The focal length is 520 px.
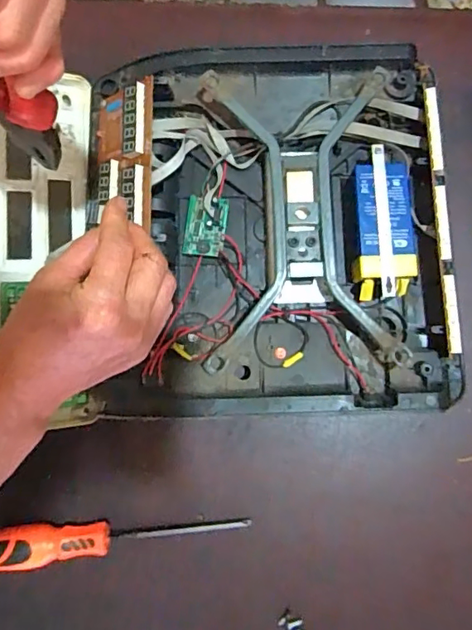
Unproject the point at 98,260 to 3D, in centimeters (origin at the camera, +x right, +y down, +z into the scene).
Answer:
(-8.3, -3.4, 31.9)

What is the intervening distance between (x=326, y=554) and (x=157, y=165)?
372mm

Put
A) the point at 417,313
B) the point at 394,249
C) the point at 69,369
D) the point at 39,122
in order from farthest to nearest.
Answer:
1. the point at 417,313
2. the point at 394,249
3. the point at 69,369
4. the point at 39,122

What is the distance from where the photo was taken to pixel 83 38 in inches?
19.15

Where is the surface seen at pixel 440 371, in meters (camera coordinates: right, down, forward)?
(0.175, 0.047, 0.442)

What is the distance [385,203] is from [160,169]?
0.20 metres

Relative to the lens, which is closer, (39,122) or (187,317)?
(39,122)

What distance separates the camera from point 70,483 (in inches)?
19.63

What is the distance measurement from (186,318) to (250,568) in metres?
0.22

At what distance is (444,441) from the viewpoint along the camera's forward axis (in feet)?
1.57

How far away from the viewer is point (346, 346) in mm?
457

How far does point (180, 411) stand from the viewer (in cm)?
43.5

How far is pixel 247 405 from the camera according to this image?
1.417 ft

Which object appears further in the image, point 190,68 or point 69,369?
point 190,68

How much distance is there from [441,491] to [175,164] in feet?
1.23

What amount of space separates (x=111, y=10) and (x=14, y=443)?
16.69 inches

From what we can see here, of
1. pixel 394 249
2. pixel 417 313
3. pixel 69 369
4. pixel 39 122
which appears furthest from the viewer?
pixel 417 313

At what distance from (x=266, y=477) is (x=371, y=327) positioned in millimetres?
171

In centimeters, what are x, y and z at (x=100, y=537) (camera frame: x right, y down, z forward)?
(-11.3, 18.4, 47.4)

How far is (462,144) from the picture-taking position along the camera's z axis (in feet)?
1.63

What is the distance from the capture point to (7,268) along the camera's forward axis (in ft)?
1.56

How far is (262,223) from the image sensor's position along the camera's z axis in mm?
477
